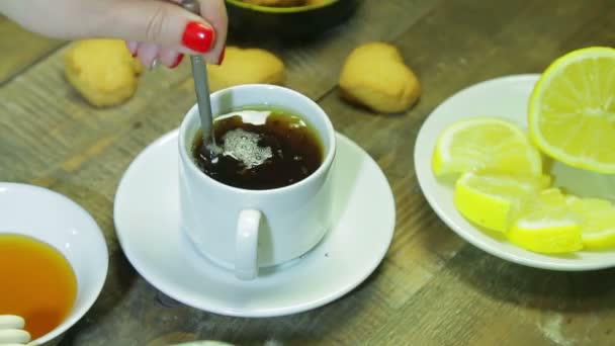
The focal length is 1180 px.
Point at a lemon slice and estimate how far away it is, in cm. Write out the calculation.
Position in the image: (485, 149)
Opposite edges: (436, 147), (539, 153)
Size in pixels = sqrt((539 - 436)**2 + (153 - 147)**2) = 103 px
Actual size ~ 5.6 cm
Depth = focal length * actual size / size in pixels = 1180 * 5.6 / 103 = 64.2 cm
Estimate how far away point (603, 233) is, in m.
0.600
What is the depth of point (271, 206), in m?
0.560
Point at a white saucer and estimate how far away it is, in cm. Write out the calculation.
Position in the image: (272, 284)
Opposite edges: (118, 236), (389, 242)
Size in pixels = sqrt((389 - 118)**2 + (242 - 236)**2) = 271 px
Actual size ~ 13.8 cm
Depth = focal length * actual size / size in pixels = 1180 * 13.8 / 271 = 60.1 cm
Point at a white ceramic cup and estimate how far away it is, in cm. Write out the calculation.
Position in the image: (248, 209)
Opposite edges: (240, 278), (274, 86)
Size in pixels = sqrt((274 - 240)**2 + (278 - 86)**2) = 195 px
Actual size ~ 9.5 cm
Depth = focal length * actual size / size in pixels = 1180 * 9.5 / 195 = 57.5 cm
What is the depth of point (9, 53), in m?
0.736
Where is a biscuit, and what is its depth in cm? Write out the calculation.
Position in the image: (378, 79)
Opposite edges: (345, 62), (417, 98)
Size in pixels = sqrt((417 - 345)**2 + (98 - 62)**2) = 80 px
Actual size ~ 4.8 cm
Depth = focal length * actual size / size in pixels = 1180 * 4.8 / 80 = 70.8 cm
